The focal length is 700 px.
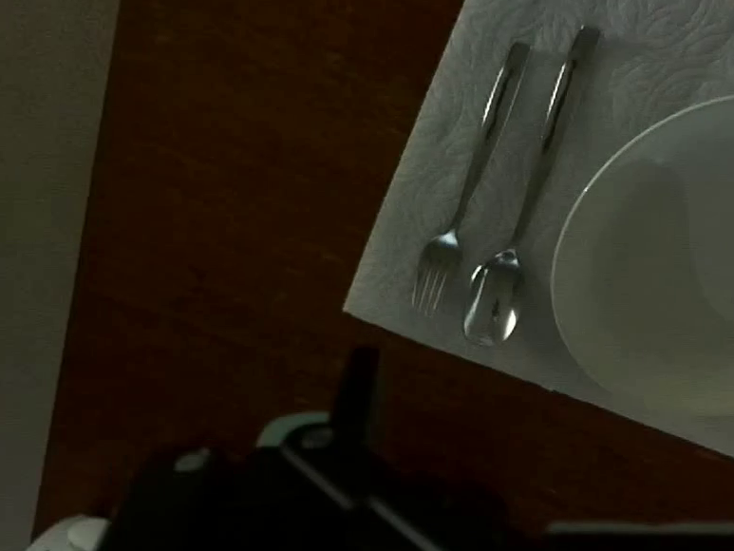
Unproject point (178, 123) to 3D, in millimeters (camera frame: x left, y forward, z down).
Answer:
(112, 436, -91)

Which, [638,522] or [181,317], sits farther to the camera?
[638,522]

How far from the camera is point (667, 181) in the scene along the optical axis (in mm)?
417

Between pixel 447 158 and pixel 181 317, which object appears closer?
pixel 447 158

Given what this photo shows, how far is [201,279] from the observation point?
1.584ft

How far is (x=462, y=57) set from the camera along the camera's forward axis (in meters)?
0.399

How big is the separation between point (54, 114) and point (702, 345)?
1127 mm

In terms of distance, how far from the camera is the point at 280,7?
0.401 metres

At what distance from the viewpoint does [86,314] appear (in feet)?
1.660

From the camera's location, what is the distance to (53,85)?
3.997 feet

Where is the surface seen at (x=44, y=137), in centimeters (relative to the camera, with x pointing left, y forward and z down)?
(54.6, 125.9, -23.5)

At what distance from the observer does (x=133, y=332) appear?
1.669 ft

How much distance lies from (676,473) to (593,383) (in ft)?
0.371

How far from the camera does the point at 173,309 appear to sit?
496mm

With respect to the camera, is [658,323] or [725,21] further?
[658,323]

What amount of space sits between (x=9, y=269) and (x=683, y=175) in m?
1.303

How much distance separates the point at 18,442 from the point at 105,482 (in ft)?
3.798

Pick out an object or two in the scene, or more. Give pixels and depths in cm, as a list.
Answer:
- spoon (493, 299): 45.5 cm
- fork (440, 262): 45.0 cm
- white towel (659, 29): 38.2 cm
